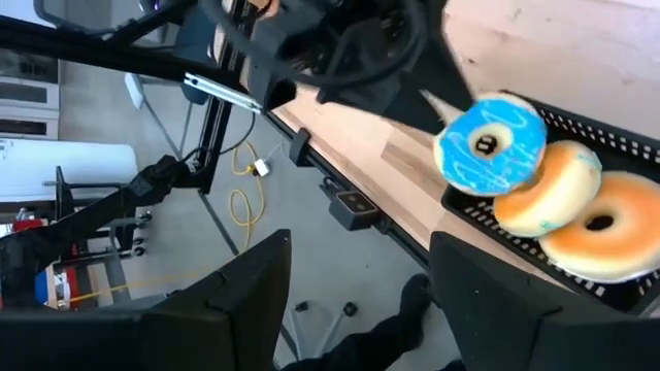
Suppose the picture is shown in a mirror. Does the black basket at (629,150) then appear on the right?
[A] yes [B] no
[B]
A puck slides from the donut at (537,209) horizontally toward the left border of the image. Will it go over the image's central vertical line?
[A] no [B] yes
[B]
